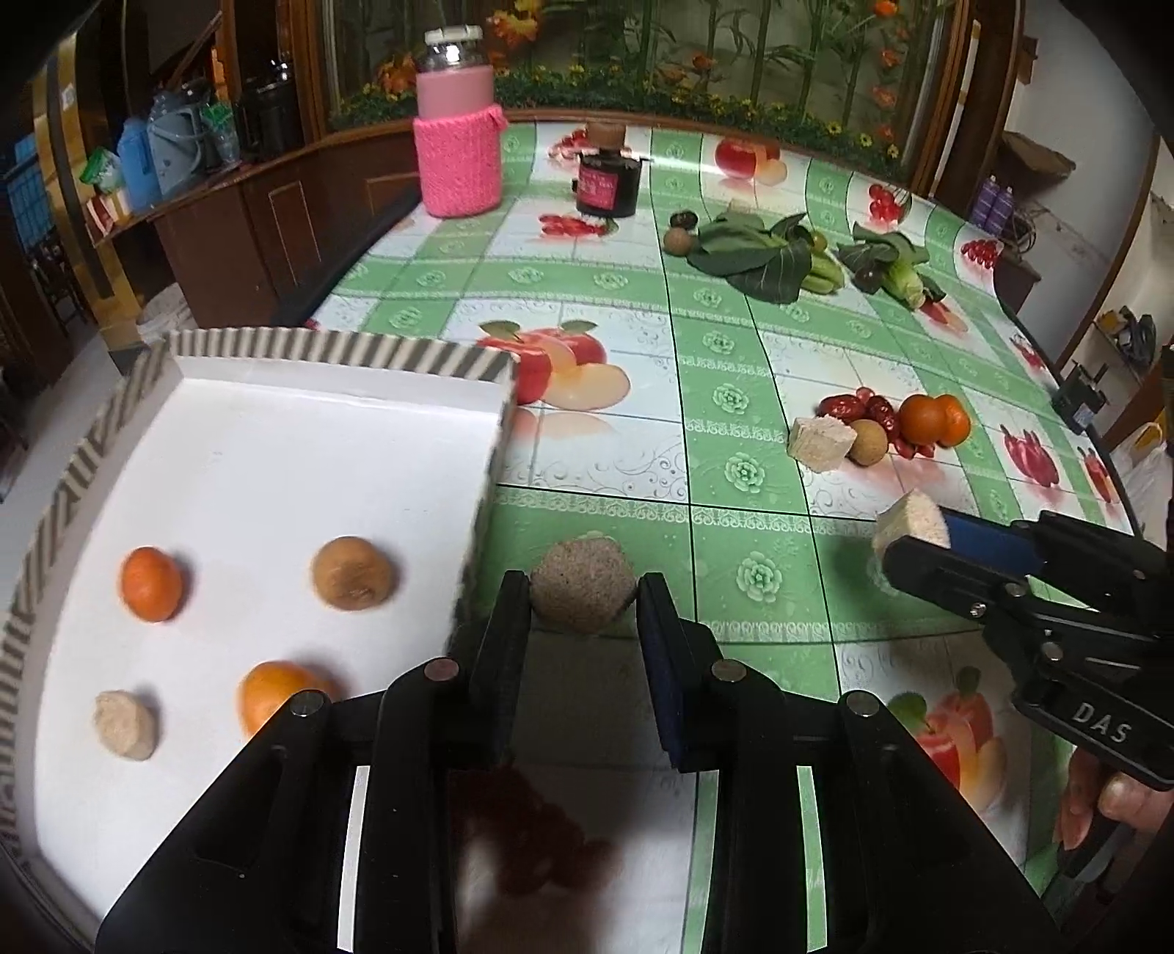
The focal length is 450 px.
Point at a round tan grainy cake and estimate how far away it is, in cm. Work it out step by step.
Position in the image: (582, 593)
Edge pixels: (571, 538), (594, 633)
Span in the image = sqrt((594 - 571)^2 + (633 - 538)^2) = 98 px
True span: about 2.7 cm
Depth = focal length * true span / span in the image = 450 * 2.7 / 98 = 12.4 cm
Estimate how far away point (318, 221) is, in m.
1.033
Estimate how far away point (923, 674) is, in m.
0.142
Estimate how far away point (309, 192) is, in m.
0.942
